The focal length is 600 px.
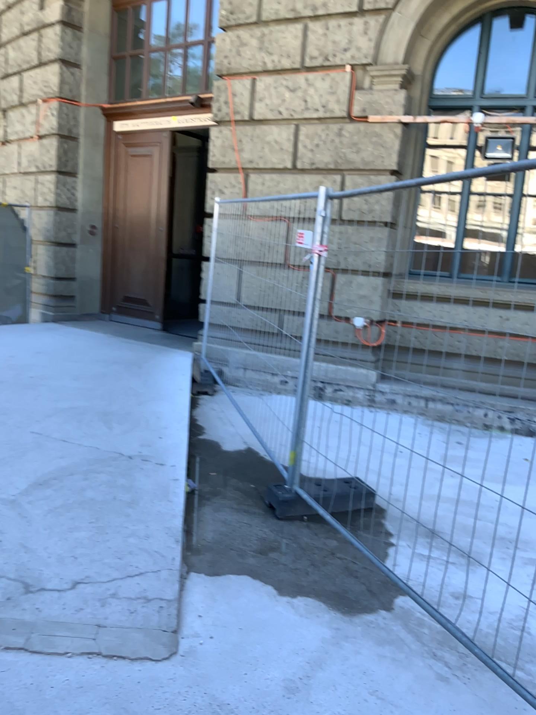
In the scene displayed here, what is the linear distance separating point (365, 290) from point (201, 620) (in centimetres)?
172

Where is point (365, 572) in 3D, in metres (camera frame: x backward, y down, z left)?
(-3.08, 1.12, -0.50)

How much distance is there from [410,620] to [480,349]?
1290 mm

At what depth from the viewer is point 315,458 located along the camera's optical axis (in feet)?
15.1

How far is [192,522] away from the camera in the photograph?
3.46 m

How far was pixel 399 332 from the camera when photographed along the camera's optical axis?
9.11 feet

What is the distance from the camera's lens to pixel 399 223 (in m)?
2.79

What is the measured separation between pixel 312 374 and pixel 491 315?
4.76ft

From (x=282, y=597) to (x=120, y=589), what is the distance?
736 mm

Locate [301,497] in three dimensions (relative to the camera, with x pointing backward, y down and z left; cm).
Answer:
(-384, 91, -21)

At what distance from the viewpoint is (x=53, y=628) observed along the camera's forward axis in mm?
2355

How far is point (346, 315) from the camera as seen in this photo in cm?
319

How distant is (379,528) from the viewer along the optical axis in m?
3.56

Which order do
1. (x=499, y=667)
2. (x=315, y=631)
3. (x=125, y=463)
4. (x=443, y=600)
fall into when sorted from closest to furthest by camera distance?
(x=499, y=667), (x=315, y=631), (x=443, y=600), (x=125, y=463)

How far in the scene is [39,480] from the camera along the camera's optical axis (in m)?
3.59

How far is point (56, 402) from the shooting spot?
4922 millimetres

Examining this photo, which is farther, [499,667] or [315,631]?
[315,631]

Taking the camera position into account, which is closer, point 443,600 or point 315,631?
point 315,631

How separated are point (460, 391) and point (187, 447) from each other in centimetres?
259

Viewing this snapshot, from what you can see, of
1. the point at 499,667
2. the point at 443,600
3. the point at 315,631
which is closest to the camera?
the point at 499,667

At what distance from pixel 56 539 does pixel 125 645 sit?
89cm

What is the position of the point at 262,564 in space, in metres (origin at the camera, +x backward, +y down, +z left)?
(-3.07, 1.07, 0.03)
